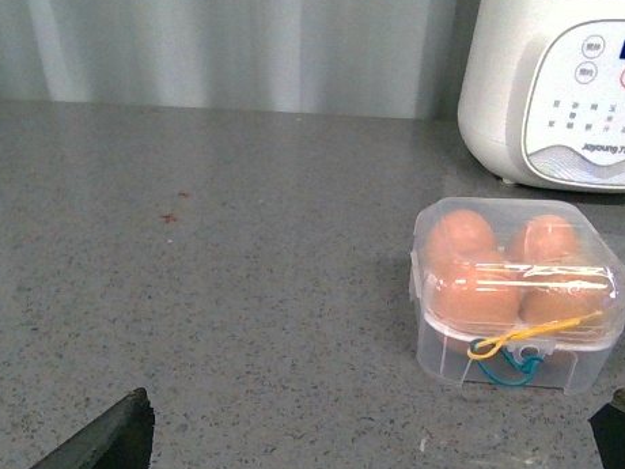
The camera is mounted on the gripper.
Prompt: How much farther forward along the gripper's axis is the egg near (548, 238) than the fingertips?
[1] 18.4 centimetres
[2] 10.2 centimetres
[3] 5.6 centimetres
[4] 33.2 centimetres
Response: 1

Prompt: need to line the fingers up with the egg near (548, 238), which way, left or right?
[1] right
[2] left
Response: 1

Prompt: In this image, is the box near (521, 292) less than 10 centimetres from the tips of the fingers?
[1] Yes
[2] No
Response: 2

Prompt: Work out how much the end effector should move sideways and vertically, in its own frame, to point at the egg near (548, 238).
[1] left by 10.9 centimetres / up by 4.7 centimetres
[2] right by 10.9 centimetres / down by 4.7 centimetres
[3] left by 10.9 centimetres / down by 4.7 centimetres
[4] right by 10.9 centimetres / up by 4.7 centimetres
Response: 2

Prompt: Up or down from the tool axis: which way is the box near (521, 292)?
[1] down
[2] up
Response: 1

